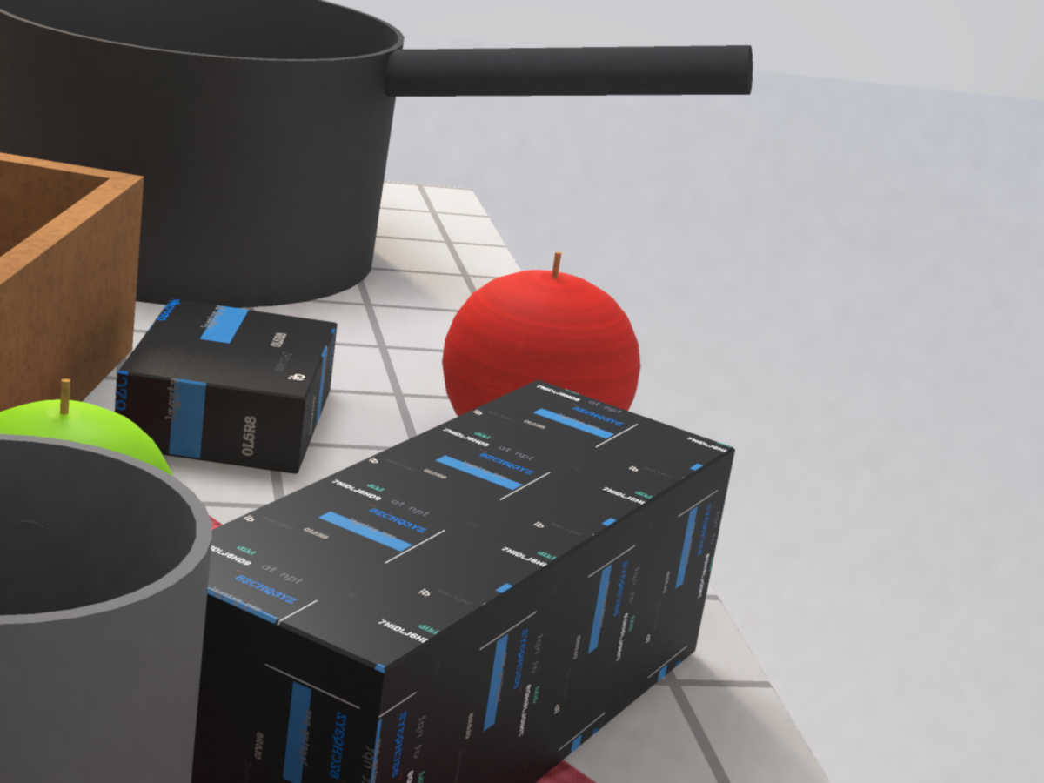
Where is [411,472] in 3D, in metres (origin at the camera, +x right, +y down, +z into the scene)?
(-0.030, 0.022, 0.492)

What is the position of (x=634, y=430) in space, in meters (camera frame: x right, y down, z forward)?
(0.034, 0.012, 0.545)

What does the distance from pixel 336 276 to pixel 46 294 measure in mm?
237

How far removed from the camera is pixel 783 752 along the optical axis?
521 mm

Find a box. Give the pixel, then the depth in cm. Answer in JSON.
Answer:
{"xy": [229, 384], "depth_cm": 64.5}

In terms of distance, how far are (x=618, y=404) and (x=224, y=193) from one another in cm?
22.3

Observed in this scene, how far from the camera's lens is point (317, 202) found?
32.23 inches

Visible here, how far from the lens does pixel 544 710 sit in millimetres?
477

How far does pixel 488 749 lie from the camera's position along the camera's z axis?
45.3cm

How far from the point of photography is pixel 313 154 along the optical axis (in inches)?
31.74

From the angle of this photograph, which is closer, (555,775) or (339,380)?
(555,775)

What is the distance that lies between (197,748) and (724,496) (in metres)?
0.192

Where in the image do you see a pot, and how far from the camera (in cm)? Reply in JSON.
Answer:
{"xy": [270, 131], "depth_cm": 78.8}

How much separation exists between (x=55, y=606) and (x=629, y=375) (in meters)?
0.327

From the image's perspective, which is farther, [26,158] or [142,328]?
[142,328]

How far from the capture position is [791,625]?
197.8 centimetres

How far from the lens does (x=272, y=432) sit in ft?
2.129

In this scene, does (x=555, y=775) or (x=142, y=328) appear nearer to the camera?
(x=555, y=775)

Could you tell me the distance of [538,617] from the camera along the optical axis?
0.455m
